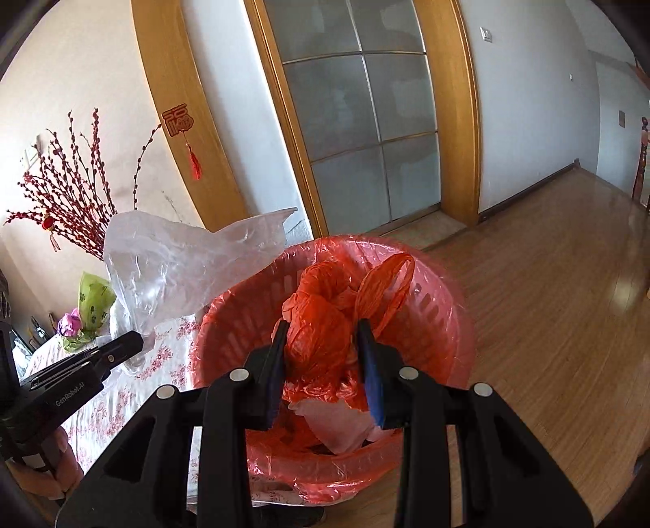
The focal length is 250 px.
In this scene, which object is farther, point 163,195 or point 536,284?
point 536,284

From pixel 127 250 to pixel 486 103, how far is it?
1560 mm

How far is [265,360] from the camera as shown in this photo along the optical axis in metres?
0.088

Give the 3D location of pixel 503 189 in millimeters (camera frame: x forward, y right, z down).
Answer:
(1346, 1234, -509)

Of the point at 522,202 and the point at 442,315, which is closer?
the point at 442,315

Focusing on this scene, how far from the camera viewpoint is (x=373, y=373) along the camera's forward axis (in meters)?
0.081

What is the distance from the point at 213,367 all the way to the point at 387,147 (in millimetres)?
1333

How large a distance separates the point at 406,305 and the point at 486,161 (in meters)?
1.353

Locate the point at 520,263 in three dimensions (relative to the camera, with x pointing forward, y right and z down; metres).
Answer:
(1.067, 1.079, -0.003)

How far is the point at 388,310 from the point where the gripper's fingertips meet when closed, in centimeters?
4.0

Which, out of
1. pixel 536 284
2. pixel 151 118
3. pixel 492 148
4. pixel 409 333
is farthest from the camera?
pixel 492 148

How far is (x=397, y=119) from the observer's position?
115.6cm

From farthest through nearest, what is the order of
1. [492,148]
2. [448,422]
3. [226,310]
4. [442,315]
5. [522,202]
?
[522,202]
[492,148]
[226,310]
[442,315]
[448,422]

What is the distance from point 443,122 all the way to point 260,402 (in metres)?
1.570

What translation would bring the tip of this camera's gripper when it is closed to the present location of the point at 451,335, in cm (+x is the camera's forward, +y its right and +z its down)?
(6.6, 11.2, 2.7)

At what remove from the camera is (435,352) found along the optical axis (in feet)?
0.803

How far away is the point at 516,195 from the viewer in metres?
1.439

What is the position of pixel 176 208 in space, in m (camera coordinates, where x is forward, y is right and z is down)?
(0.732, -0.504, -0.190)

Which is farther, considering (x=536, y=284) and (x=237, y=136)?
(x=536, y=284)

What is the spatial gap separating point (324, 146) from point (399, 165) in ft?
1.536

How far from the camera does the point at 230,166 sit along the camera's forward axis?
0.737m

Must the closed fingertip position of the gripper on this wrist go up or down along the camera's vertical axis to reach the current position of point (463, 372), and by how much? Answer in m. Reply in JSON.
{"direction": "down", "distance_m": 0.047}

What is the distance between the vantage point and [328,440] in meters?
0.251

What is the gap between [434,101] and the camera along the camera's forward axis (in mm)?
1127

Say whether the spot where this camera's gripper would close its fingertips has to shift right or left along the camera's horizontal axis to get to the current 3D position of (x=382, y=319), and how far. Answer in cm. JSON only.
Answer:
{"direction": "right", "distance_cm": 3.3}

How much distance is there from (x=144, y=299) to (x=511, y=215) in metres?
1.960

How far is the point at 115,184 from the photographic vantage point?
1.937 ft
